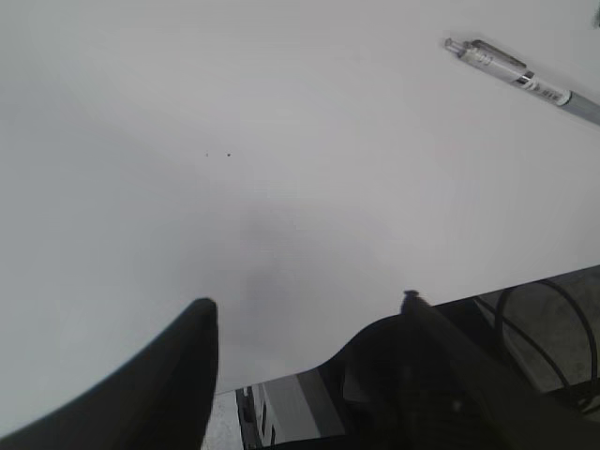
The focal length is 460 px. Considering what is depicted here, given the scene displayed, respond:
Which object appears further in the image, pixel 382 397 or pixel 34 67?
pixel 382 397

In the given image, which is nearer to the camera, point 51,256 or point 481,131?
point 51,256

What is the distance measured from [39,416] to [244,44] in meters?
0.260

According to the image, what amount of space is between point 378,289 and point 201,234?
12.7 cm

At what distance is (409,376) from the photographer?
0.110 meters

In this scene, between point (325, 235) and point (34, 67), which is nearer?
point (34, 67)

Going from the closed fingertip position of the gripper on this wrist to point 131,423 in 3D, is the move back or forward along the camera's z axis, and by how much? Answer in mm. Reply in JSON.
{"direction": "back", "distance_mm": 53}

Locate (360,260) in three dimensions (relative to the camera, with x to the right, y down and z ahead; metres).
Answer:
(0.041, 0.035, 0.315)

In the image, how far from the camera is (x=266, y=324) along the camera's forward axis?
1.012 feet

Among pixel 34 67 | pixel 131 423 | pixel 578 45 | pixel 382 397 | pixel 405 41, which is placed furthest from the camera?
pixel 382 397

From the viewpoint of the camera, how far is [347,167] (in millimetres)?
302

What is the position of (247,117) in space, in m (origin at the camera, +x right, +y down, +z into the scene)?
(-0.033, -0.057, 0.283)

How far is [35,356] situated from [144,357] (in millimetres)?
241

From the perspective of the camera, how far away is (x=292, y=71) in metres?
0.284

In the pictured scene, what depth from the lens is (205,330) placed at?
0.105m

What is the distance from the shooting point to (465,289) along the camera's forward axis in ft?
1.100

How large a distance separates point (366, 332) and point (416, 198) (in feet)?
0.328

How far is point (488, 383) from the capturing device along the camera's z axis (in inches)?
3.07

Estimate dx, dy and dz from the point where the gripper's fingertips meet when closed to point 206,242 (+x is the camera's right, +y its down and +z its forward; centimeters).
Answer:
(-6.1, -1.1, 17.1)

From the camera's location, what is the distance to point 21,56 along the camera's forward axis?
0.254m

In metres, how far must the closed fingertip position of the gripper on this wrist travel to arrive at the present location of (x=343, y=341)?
0.212

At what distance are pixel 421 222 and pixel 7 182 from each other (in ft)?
0.843

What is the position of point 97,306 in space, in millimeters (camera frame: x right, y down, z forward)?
(-124, 59, 284)

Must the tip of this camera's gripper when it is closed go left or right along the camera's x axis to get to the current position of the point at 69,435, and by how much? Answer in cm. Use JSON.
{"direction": "left", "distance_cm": 3.4}

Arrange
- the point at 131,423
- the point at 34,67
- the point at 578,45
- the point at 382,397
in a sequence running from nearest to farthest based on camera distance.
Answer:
the point at 131,423 → the point at 34,67 → the point at 578,45 → the point at 382,397

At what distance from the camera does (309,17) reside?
28.1cm

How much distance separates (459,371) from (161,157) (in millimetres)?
232
